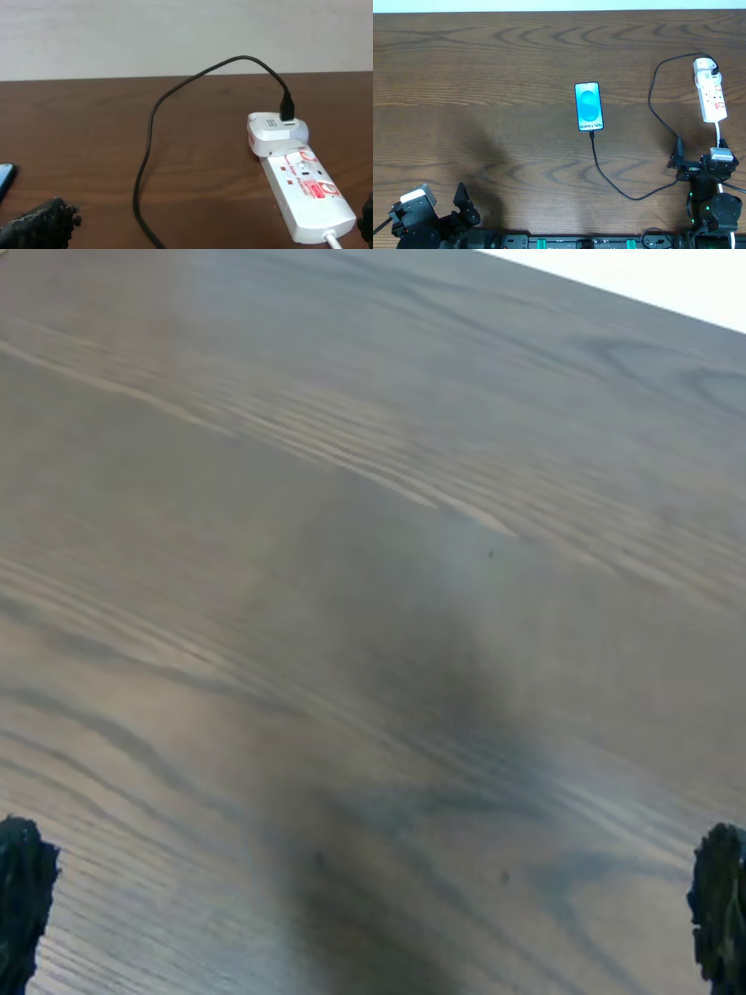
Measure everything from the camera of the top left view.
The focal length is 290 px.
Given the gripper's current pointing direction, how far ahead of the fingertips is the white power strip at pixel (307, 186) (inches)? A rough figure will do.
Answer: 7 inches
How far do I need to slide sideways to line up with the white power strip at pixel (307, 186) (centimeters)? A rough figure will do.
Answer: right 10 centimeters
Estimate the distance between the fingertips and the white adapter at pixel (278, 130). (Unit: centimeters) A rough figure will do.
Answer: 26 centimeters
